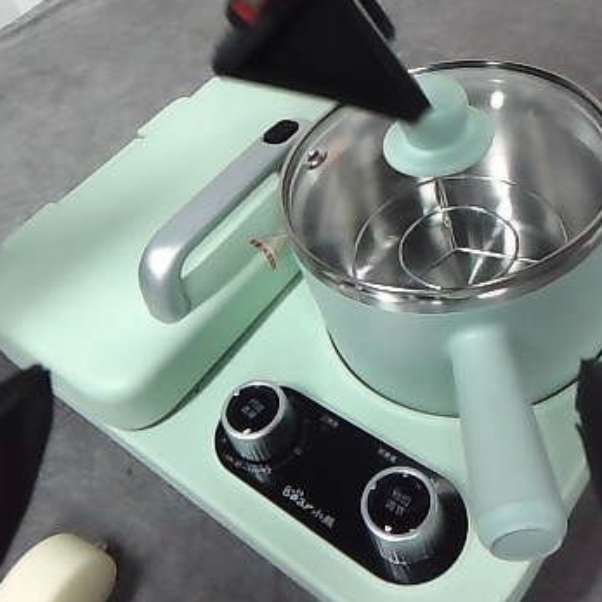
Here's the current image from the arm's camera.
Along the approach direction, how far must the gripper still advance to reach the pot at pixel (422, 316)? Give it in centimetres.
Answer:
17.4 centimetres.
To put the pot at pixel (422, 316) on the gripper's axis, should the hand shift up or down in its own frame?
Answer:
Down.
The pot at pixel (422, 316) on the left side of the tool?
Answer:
No.
